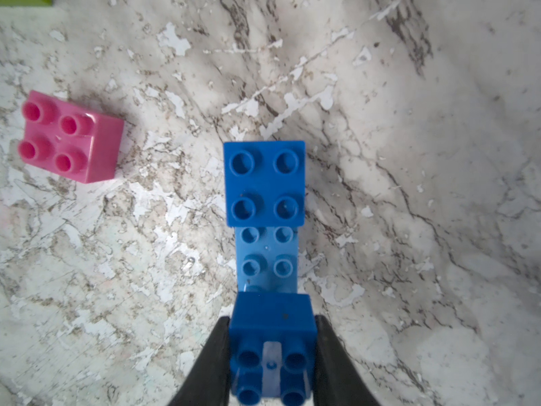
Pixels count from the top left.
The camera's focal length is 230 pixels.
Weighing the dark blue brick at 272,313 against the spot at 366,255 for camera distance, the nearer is the dark blue brick at 272,313.
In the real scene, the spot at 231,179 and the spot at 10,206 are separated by 14.1 cm, point to point.
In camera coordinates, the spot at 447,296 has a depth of 14.2 cm.
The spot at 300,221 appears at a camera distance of 8.8 cm.
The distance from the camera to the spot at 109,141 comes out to 11.3 cm.
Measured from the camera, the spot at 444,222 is 13.3 cm away.
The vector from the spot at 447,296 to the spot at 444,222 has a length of 4.5 cm.
